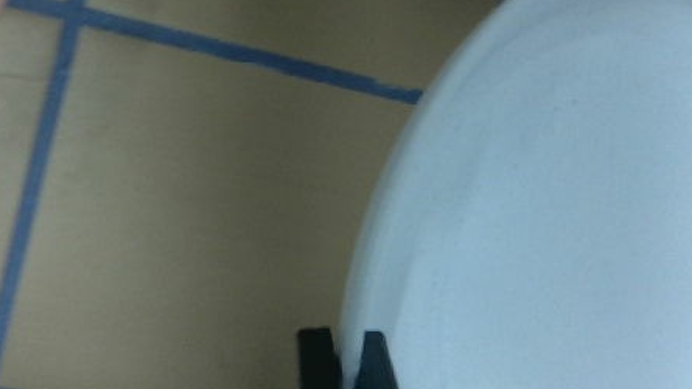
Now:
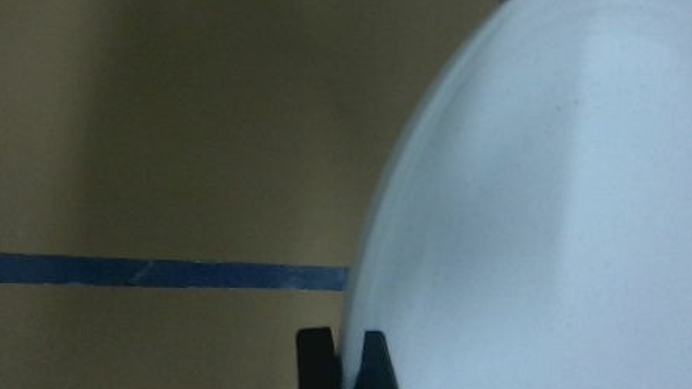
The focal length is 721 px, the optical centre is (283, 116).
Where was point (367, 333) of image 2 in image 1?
on the gripper
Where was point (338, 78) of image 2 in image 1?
out of view
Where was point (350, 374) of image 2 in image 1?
on the gripper
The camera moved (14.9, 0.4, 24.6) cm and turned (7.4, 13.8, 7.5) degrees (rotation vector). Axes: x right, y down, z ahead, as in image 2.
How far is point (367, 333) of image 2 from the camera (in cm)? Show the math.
Match in image 1: it moves with the camera, so can't triangulate
Depth by eye ~ 15.4 cm
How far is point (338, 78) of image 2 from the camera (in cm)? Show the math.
Match in image 1: out of view, so can't triangulate
Depth by eye ~ 27.8 cm
